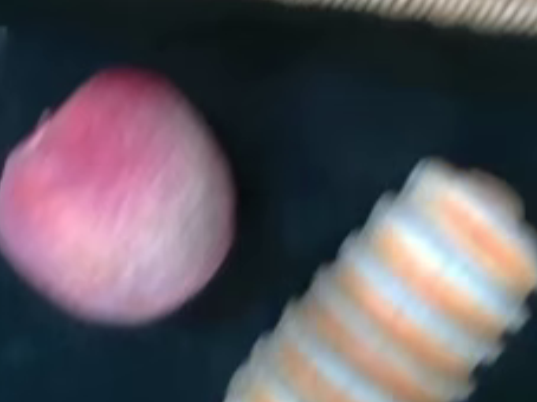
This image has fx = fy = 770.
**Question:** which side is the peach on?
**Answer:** left

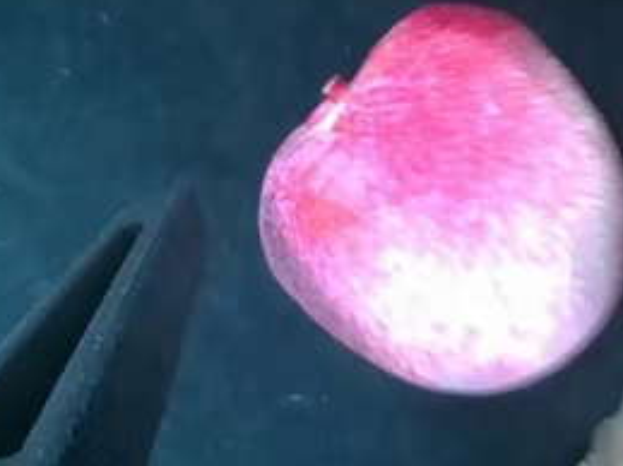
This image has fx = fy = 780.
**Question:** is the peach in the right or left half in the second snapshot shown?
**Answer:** right

